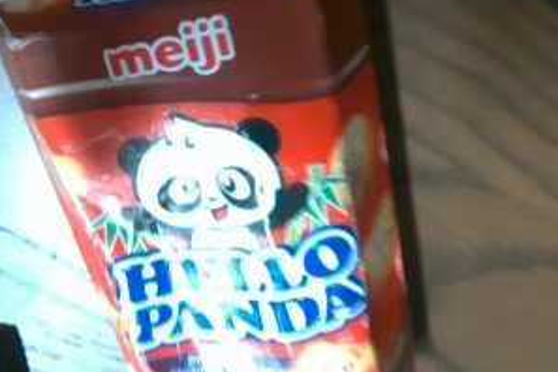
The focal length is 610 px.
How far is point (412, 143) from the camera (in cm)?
17.0
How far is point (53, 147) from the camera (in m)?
0.12
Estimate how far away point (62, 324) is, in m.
0.18
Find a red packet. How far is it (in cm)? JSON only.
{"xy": [190, 61], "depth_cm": 11.3}
